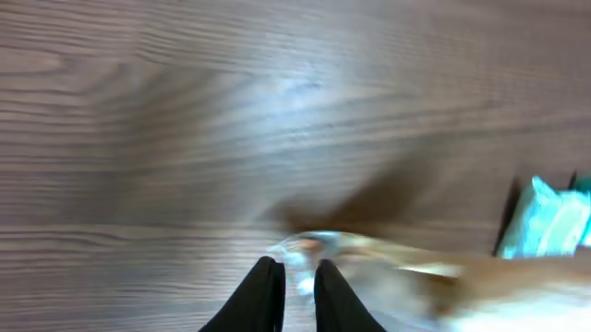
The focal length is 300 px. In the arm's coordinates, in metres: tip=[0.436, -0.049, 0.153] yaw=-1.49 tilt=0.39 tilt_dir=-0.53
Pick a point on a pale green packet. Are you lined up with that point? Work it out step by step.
Pale green packet: pixel (552, 212)
Where the gripper would land: (251, 181)
Error right in the picture ≈ 0.283 m
Error up in the picture ≈ -0.033 m
Picture right, in the arm's axes = (cos(yaw), sin(yaw)) = (cos(-1.49), sin(-1.49)) = (0.081, -0.997)
Picture up, in the arm's axes = (-sin(yaw), cos(yaw)) = (0.997, 0.081)
Move = error right × picture right + error up × picture up = 0.283 × (0.081, -0.997) + (-0.033) × (0.997, 0.081) = (-0.010, -0.285) m
Goal = tip + move = (0.436, -0.049) + (-0.010, -0.285) = (0.426, -0.334) m
Distance to move = √((-0.010)² + (-0.285)²) = 0.285 m
Lined up (within 0.02 m)? 0.285 ≥ 0.02, so no
